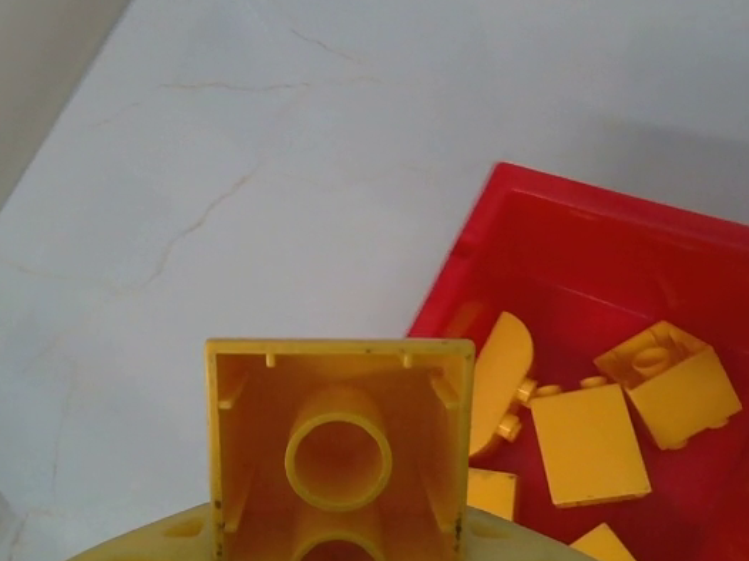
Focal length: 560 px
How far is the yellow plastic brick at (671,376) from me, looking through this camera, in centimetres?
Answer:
19.5cm.
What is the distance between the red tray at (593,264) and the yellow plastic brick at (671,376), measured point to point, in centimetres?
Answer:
4.8cm.
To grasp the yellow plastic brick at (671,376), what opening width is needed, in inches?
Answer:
1.3in.
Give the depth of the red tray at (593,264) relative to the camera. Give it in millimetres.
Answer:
206mm.
